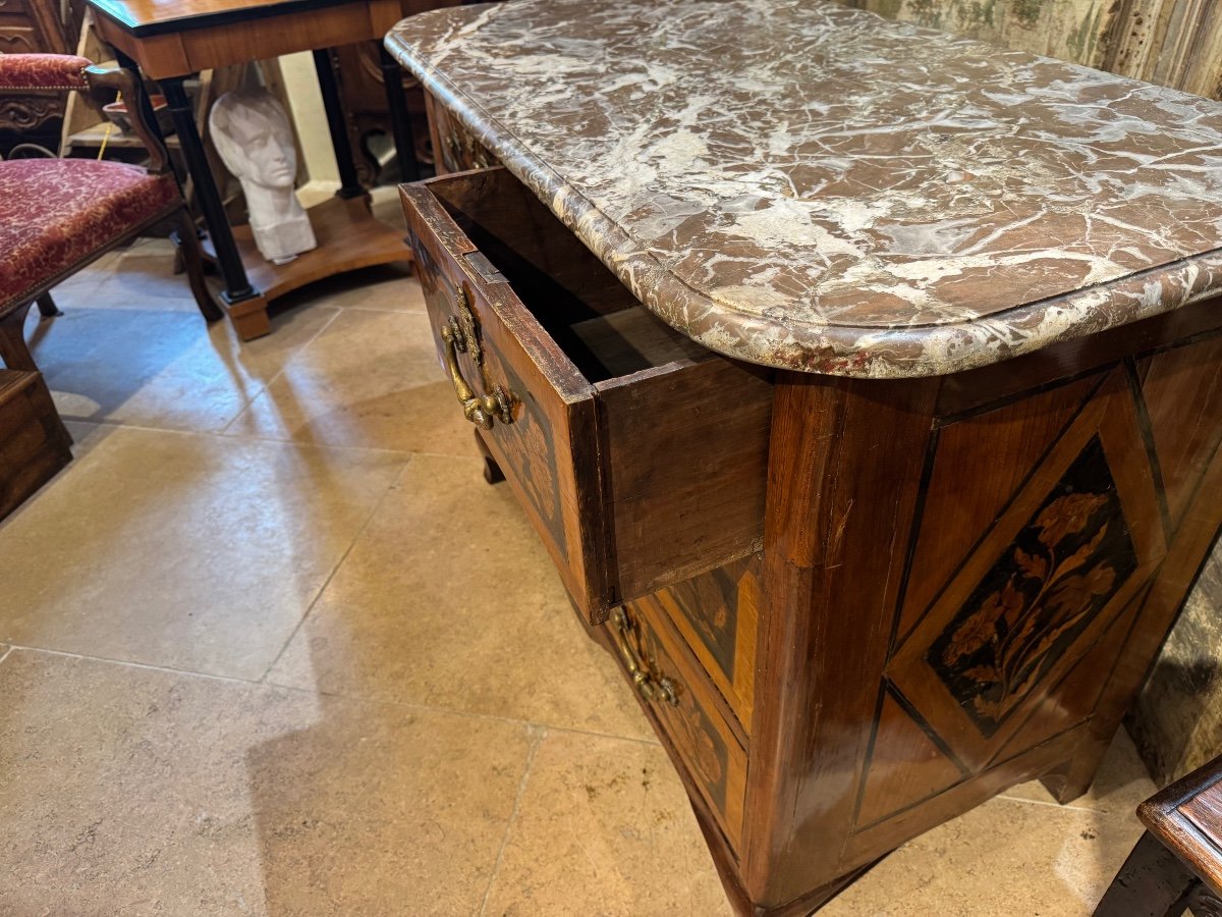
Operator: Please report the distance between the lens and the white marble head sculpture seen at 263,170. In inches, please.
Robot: about 94.7 in
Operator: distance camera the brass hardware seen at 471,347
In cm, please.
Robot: about 104.9 cm
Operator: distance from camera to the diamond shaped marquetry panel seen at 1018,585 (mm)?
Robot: about 996 mm
